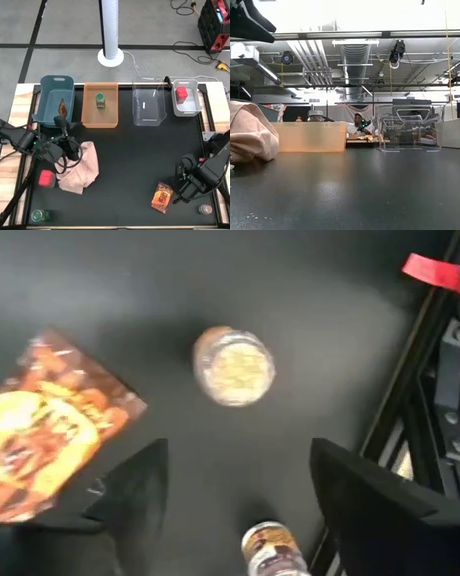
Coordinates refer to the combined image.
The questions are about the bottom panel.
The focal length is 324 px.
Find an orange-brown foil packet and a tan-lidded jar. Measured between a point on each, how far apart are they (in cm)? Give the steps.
Orange-brown foil packet: at (34, 442), depth ≈ 21.5 cm
Tan-lidded jar: at (233, 365), depth ≈ 16.8 cm
Difference across the image ≈ 13.9 cm
Depth difference = 21.5 - 16.8 = 4.7 cm
Total distance = √(difference across the image² + depth difference²) = √(13.9² + 4.7²) = 14.7 cm
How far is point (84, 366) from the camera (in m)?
0.211
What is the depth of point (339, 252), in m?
0.211
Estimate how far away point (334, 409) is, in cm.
24.7
